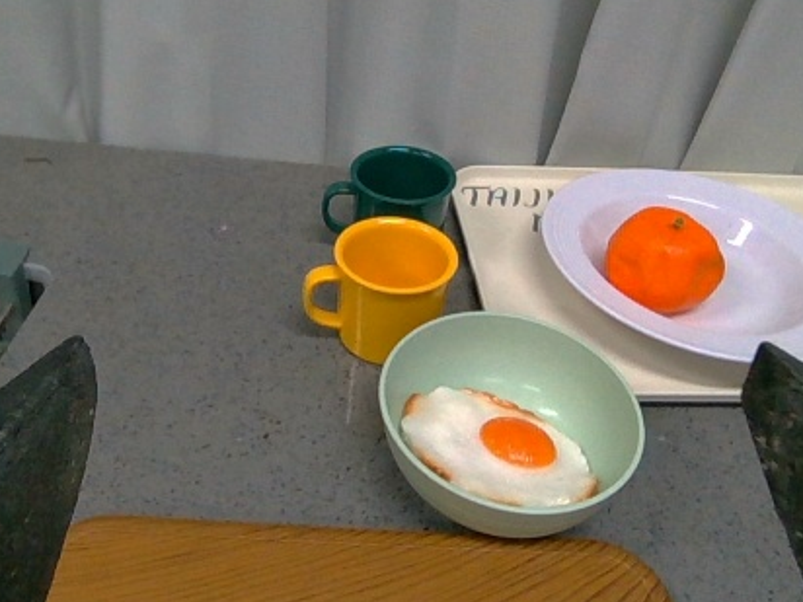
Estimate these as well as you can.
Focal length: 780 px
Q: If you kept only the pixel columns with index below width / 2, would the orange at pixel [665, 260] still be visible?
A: no
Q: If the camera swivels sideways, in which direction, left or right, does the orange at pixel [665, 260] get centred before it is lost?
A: right
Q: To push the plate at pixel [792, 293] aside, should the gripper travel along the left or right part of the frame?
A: right
